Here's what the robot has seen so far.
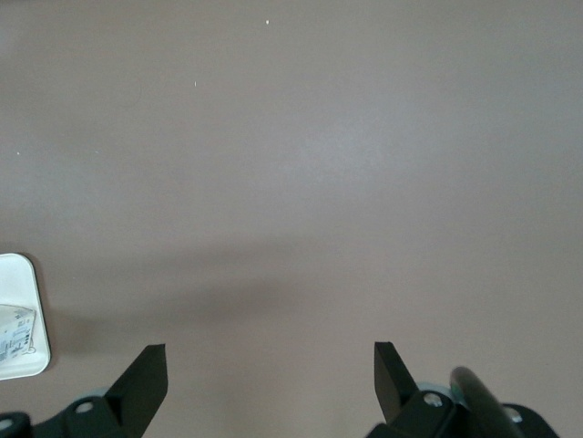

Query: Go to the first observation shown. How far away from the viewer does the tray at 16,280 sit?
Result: 605 mm
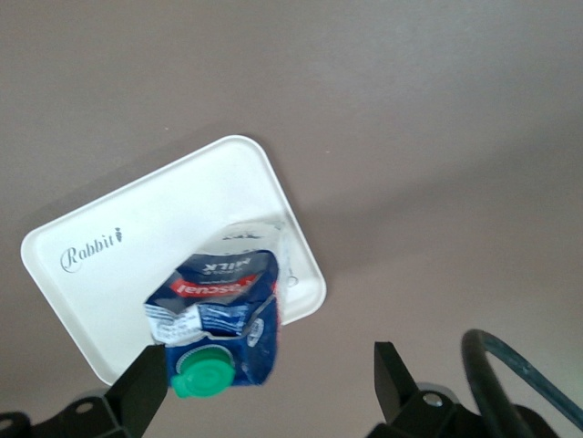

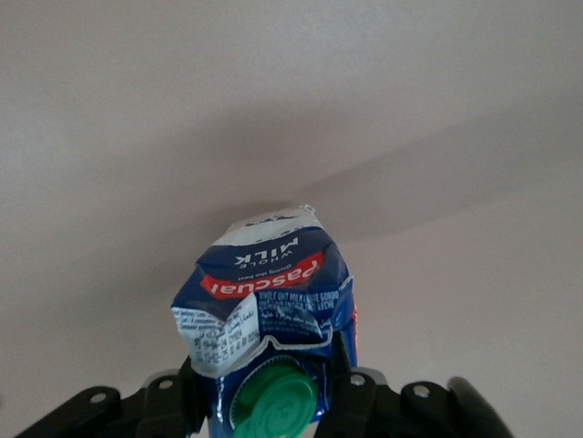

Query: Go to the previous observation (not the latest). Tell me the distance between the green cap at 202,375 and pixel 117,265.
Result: 281 mm
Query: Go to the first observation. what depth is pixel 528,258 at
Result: 610 mm
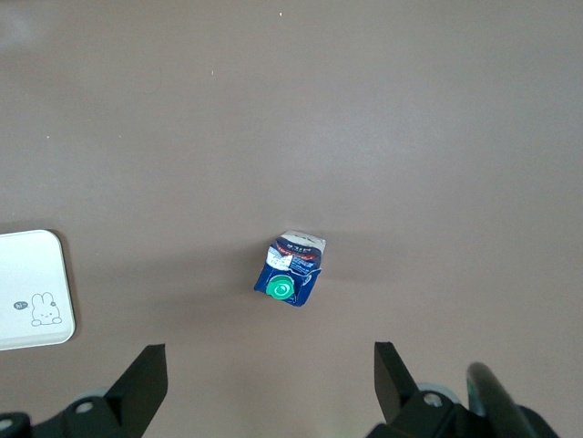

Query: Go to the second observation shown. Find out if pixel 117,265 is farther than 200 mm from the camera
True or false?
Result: True
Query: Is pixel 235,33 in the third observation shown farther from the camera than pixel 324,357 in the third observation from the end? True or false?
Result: False
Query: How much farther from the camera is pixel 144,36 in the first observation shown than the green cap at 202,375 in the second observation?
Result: 416 mm
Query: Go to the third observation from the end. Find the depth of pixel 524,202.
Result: 383 mm
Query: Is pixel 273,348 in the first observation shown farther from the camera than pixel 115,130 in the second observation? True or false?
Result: True
